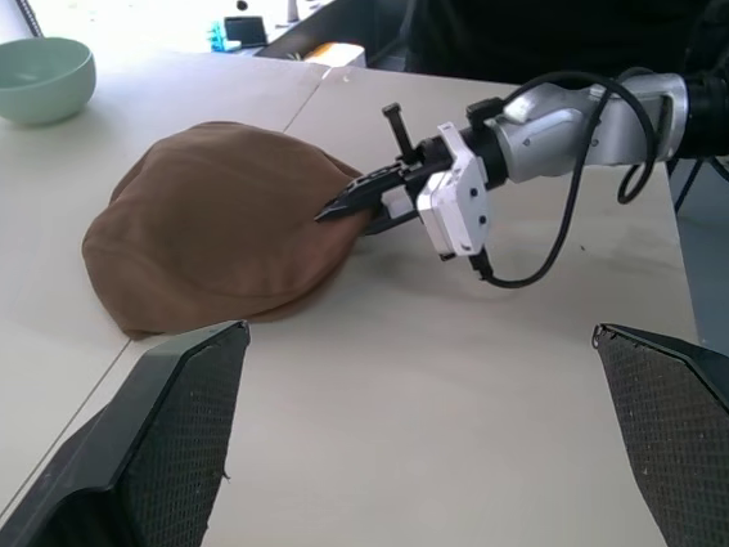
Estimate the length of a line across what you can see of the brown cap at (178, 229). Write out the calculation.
Actual span ≈ 17.1 cm
Opposite edges: (84, 243), (319, 209)
Span in the image = √((319 - 84)² + (243 - 209)²) = 237 px
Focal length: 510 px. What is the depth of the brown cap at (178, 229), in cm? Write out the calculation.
Distance from the camera = focal length × actual span / span in the image = 510 × 17.1 / 237 = 36.8 cm
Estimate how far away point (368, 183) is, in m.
0.363
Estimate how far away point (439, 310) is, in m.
0.373
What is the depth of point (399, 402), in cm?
32.3
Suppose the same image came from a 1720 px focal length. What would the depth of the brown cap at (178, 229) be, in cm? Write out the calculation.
Distance from the camera = focal length × actual span / span in the image = 1720 × 17.1 / 237 = 124.1 cm
